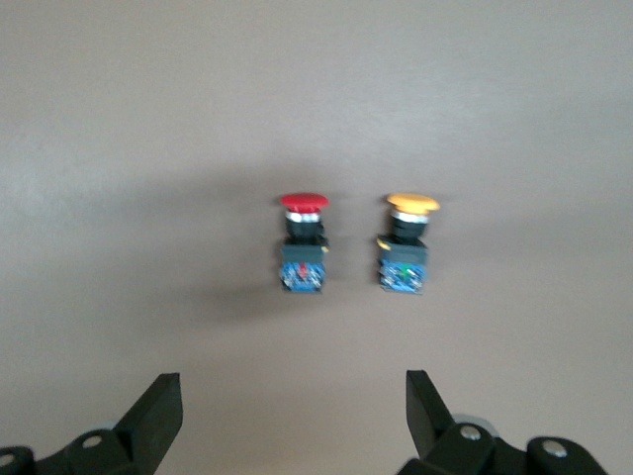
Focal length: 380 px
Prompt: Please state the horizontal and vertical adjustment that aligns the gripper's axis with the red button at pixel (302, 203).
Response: 0.001 m to the left / 0.071 m up

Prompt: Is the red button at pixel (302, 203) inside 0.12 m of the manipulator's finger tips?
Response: no

